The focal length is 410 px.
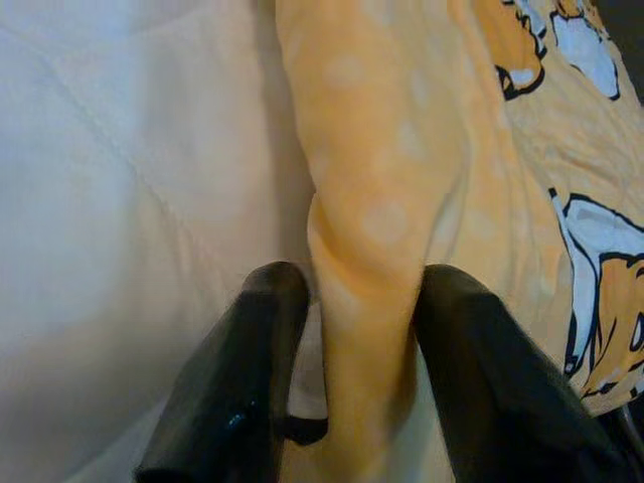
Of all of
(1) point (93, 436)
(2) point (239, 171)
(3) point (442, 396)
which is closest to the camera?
(3) point (442, 396)

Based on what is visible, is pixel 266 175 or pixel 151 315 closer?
pixel 151 315

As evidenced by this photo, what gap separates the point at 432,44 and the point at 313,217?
0.096 m

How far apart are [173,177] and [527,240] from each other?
5.56 inches

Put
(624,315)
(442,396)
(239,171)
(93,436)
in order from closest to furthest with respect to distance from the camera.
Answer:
(442,396) < (93,436) < (239,171) < (624,315)

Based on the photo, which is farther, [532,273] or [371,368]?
[532,273]

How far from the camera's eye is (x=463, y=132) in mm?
155

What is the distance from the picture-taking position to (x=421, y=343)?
0.284 feet

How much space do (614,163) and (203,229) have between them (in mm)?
391

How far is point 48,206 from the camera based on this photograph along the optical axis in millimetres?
106

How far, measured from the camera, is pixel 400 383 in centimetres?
8.7

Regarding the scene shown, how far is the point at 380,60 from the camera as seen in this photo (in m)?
0.113

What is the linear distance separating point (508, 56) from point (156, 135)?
11.32 inches

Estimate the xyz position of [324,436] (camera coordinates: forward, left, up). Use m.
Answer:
(0.091, 0.000, -0.043)

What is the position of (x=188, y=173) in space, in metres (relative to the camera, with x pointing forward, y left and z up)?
(0.131, 0.044, 0.022)

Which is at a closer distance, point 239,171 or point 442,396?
point 442,396

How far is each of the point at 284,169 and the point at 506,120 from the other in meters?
0.108

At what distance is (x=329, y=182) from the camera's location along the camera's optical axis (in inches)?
4.09

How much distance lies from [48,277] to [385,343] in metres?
0.085

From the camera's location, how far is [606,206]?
0.331 m

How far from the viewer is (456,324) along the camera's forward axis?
7.2 centimetres

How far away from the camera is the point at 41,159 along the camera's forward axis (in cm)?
10.8

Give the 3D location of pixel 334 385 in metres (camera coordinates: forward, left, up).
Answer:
(0.088, -0.002, -0.031)
